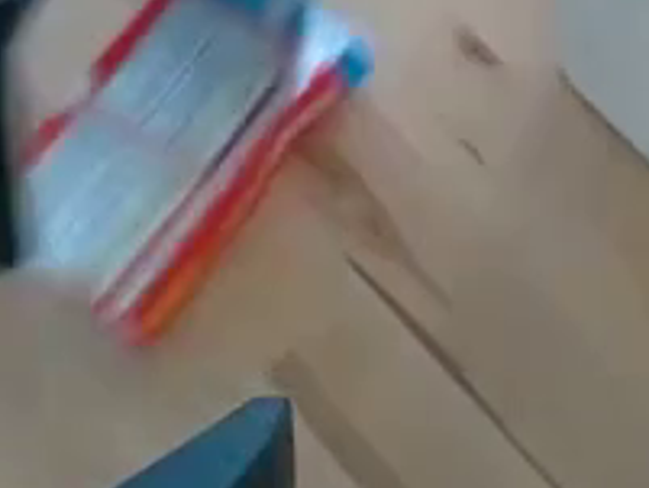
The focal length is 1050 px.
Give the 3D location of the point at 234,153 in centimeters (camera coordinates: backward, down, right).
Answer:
(-37.2, -3.1, -3.0)

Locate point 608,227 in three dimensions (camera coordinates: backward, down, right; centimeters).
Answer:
(-33.1, -0.5, 9.2)

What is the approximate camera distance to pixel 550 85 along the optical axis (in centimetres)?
35.7

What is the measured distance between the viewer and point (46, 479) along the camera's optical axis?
338 mm

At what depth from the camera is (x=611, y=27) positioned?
286mm

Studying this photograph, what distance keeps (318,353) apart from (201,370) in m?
0.038

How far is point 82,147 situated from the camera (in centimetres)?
38.7

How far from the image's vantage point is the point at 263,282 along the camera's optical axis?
350mm

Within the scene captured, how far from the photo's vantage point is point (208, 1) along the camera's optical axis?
40.2 cm

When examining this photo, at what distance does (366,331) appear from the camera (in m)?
0.334

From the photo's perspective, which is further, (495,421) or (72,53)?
(72,53)

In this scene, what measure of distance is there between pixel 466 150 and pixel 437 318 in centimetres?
6.1

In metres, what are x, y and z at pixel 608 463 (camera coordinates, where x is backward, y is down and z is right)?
(-0.300, 0.065, 0.084)

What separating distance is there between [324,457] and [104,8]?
197 mm

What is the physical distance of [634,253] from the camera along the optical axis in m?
0.325

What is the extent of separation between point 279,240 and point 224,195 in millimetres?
27

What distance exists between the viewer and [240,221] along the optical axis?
1.184 ft

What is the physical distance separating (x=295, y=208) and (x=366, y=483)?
97mm
